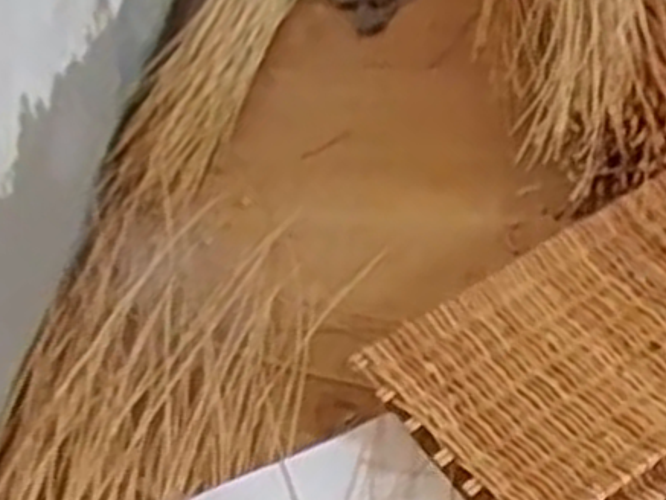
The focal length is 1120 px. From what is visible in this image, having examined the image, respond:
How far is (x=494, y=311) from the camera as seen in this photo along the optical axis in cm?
132.6

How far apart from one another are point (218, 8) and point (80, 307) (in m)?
0.610

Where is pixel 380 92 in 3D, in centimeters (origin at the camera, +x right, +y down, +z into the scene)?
(7.7, -24.1, 176.6)

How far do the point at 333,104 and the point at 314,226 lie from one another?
26.7cm

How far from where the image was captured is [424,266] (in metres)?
1.490

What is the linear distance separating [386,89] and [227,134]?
0.263m

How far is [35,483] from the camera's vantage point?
1213 mm

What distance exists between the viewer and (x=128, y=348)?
1381 mm

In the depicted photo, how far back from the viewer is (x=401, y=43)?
1.849m

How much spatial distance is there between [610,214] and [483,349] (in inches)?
10.42

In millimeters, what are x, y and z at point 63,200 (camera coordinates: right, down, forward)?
(-337, -59, 1465)

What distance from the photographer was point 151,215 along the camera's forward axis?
5.161ft

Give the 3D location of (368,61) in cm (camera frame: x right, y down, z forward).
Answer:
(6.0, -29.7, 182.8)

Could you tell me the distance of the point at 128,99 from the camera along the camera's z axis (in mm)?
1679

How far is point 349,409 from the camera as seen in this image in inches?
51.25

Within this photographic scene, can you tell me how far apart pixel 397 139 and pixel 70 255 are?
19.66 inches

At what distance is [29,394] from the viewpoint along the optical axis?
4.312 ft
